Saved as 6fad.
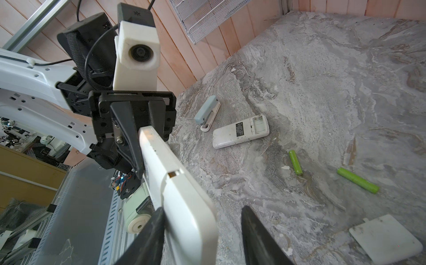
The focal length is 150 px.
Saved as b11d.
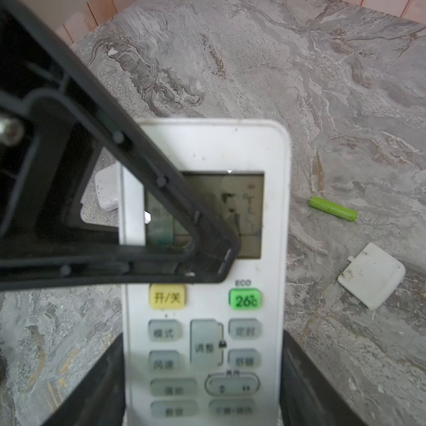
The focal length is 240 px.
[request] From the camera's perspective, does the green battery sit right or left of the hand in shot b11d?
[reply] Right.
